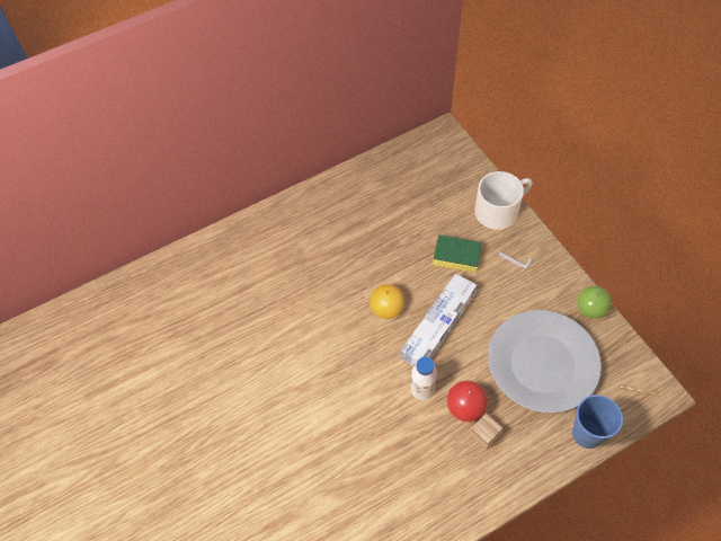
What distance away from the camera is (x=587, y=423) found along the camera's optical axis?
55.11 inches

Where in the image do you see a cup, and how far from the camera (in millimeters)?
[596, 420], 1391 millimeters

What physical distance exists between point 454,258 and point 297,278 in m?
0.316

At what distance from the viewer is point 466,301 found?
1501mm

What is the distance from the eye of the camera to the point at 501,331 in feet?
4.855

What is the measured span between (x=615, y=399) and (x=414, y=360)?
0.373 metres

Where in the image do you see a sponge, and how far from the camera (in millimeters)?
(457, 254), 1559 millimeters

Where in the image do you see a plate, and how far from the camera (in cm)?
[544,361], 146.3 cm

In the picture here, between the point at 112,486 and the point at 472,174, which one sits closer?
the point at 112,486

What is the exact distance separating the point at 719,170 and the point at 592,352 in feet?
5.031

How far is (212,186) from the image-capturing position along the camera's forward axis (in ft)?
5.146

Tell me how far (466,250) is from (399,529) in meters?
0.554

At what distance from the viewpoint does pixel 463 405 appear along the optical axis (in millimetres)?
1362

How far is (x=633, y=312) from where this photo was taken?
94.71 inches

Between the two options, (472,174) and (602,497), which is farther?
(602,497)

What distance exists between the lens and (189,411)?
1.437 m

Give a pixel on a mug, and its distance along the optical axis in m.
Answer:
(500,195), 1.658 m

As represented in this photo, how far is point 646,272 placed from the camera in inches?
97.51

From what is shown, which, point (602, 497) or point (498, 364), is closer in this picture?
point (498, 364)

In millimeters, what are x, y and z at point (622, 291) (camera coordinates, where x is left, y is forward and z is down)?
(-819, 2445, 65)

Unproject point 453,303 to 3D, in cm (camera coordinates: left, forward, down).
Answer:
(-17.7, 149.1, 6.3)
